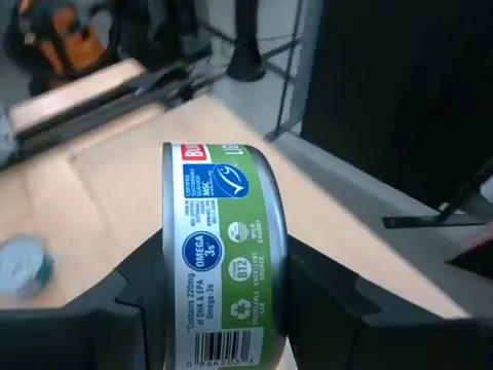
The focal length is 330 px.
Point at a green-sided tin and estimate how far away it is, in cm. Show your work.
Pixel: (225, 253)
Edges: (165, 256), (287, 256)
Span in pixels = 287 − 165 = 122 px
Real span ≈ 3.2 cm
Depth = focal length × real span ÷ span in pixels = 330 × 3.2 ÷ 122 = 8.7 cm
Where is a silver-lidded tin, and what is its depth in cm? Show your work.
Pixel: (17, 268)
Edges: (17, 236), (17, 297)
Span in pixels = 297 − 236 = 61 px
Real span ≈ 8.6 cm
Depth = focal length × real span ÷ span in pixels = 330 × 8.6 ÷ 61 = 46.5 cm
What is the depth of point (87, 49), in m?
2.019
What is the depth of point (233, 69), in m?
2.214
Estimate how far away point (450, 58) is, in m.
0.930
